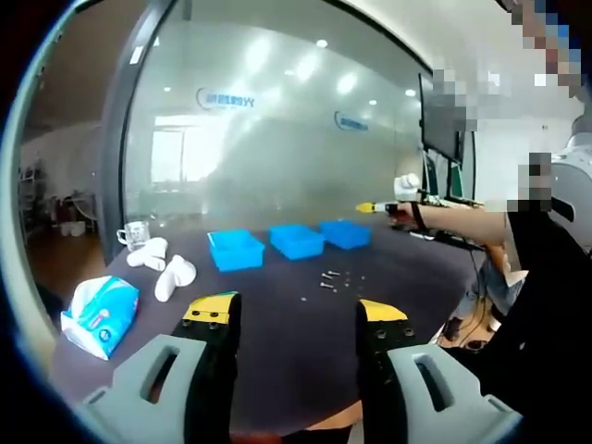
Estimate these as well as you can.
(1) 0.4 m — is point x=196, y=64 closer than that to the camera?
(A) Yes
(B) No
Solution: (B) No
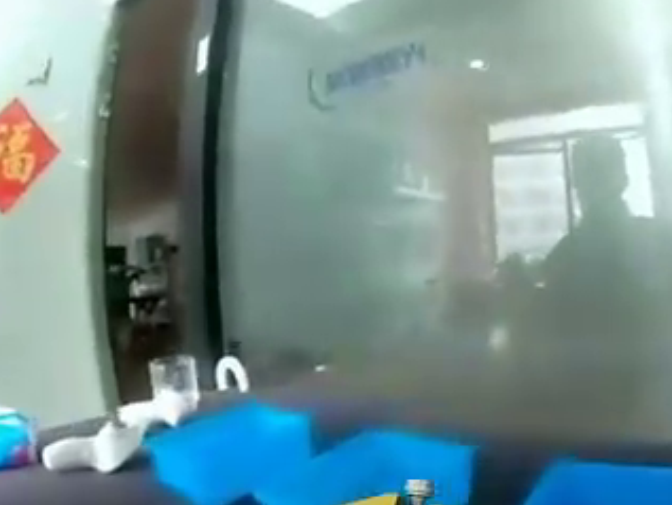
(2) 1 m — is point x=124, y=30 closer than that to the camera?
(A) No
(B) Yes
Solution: (A) No
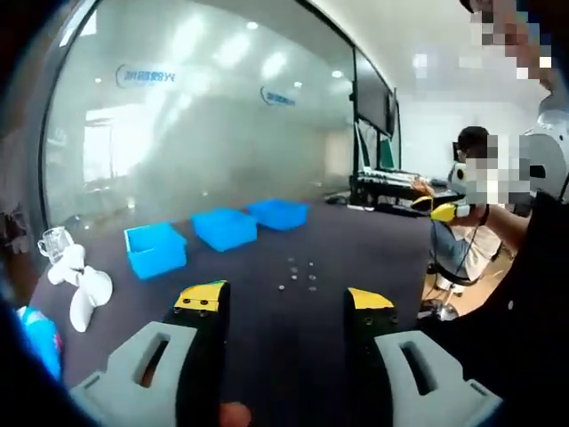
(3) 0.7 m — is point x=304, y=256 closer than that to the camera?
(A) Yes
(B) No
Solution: (A) Yes
